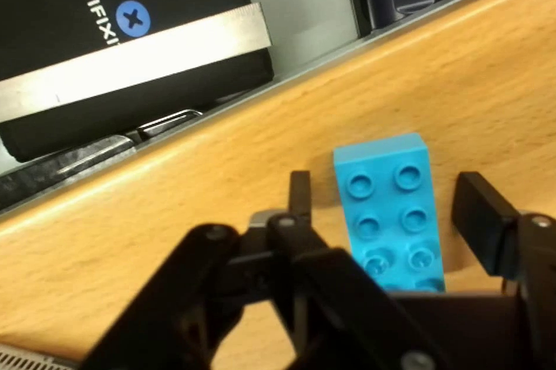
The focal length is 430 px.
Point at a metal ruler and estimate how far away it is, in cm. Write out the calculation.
Location: (131, 64)
Edges: (90, 53), (102, 94)
Size in pixels = sqrt((102 - 90)**2 + (94 - 53)**2) = 43 px
True size ~ 2.7 cm
Depth = focal length * true size / size in pixels = 430 * 2.7 / 43 = 27.0 cm
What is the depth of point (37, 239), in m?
0.195
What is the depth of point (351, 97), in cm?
16.7
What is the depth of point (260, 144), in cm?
17.5
